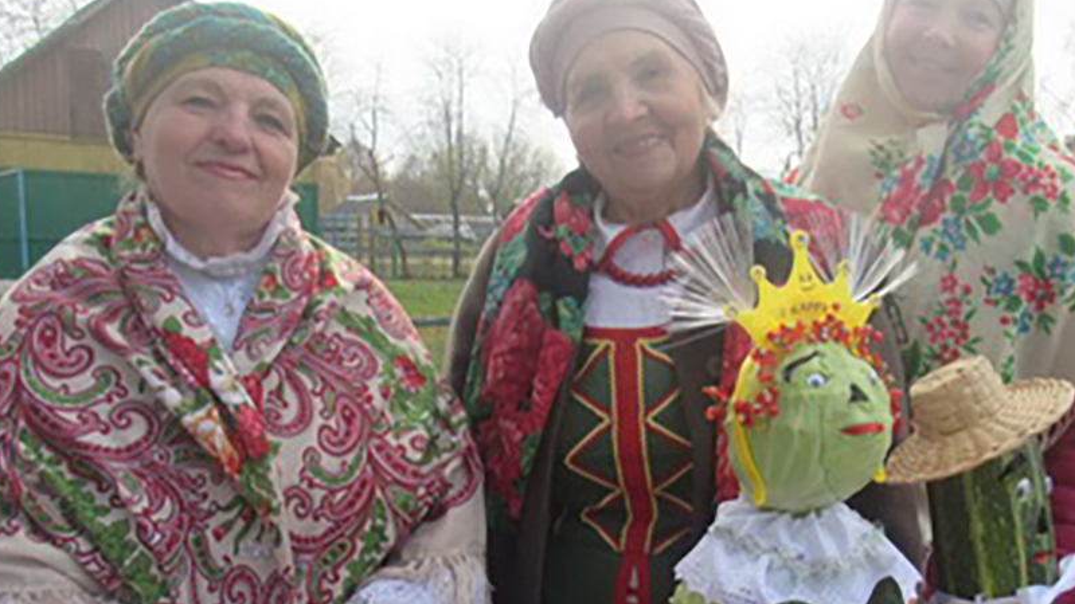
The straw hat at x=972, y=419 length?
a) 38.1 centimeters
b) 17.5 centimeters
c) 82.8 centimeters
b
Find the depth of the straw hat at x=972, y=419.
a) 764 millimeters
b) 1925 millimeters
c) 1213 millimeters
c
